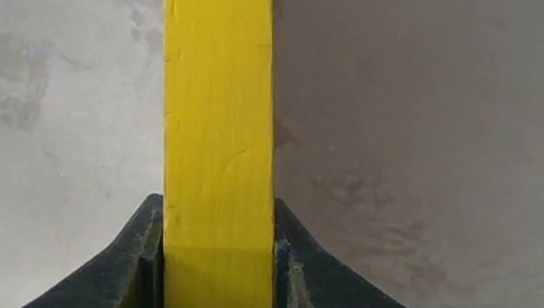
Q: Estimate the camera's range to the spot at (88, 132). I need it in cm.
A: about 48.3 centimetres
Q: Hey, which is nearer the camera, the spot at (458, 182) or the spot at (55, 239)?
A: the spot at (458, 182)
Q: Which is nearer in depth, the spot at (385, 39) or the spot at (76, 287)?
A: the spot at (76, 287)
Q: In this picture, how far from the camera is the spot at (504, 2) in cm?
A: about 35.1 centimetres
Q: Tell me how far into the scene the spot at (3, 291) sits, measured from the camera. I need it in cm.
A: about 52.4 centimetres
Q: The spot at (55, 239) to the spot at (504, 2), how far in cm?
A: about 37.2 centimetres
